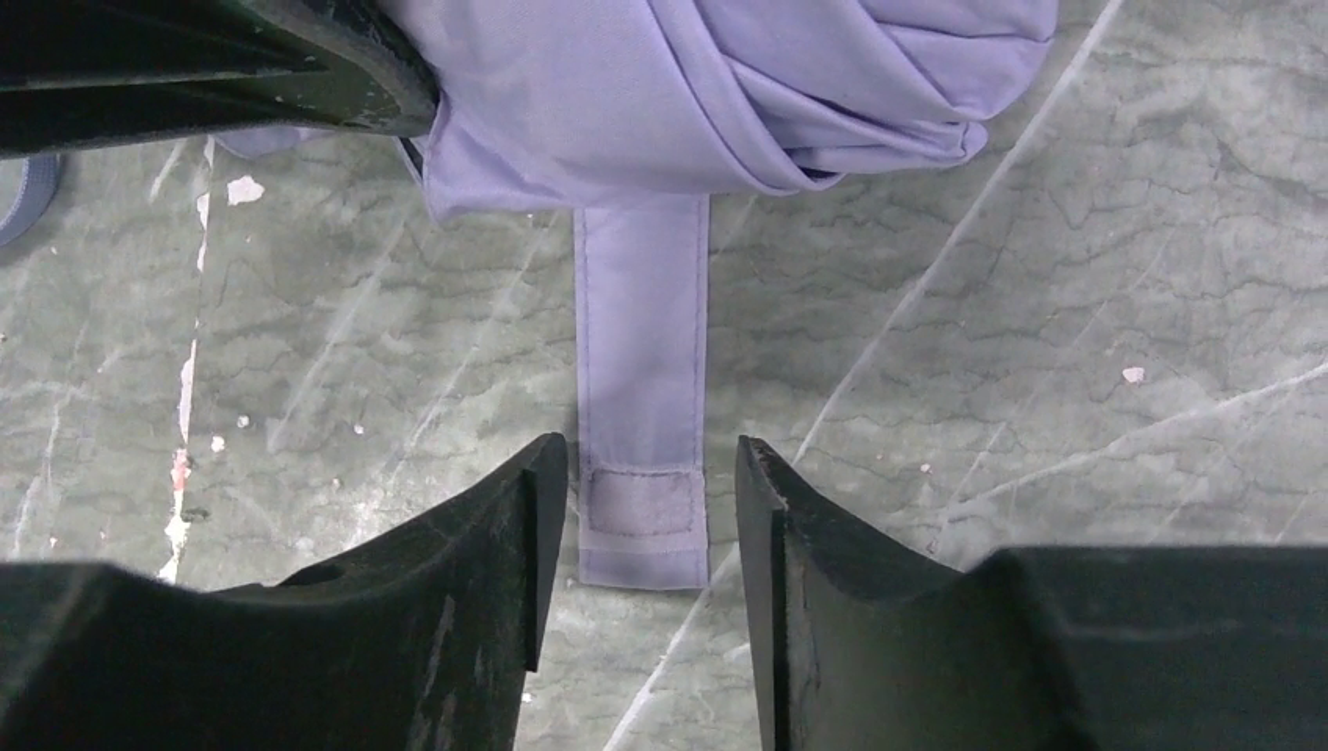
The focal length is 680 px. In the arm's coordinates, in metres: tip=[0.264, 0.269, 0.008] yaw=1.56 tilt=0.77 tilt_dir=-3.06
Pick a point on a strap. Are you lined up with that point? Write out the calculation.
Strap: pixel (642, 238)
Where the gripper would land if lowered vertically: (652, 452)
Error right in the picture ≈ -0.002 m
Error up in the picture ≈ 0.048 m
Picture right, in the arm's axes = (cos(yaw), sin(yaw)) = (cos(1.56), sin(1.56)) = (0.011, 1.000)
Picture up, in the arm's axes = (-sin(yaw), cos(yaw)) = (-1.000, 0.011)
Move = error right × picture right + error up × picture up = -0.002 × (0.011, 1.000) + 0.048 × (-1.000, 0.011) = (-0.048, -0.001) m
Goal = tip + move = (0.264, 0.269) + (-0.048, -0.001) = (0.216, 0.268) m
Length of the move = √((-0.048)² + (-0.001)²) = 0.048 m
Lined up (within 0.02 m)? 0.048 ≥ 0.02, so no
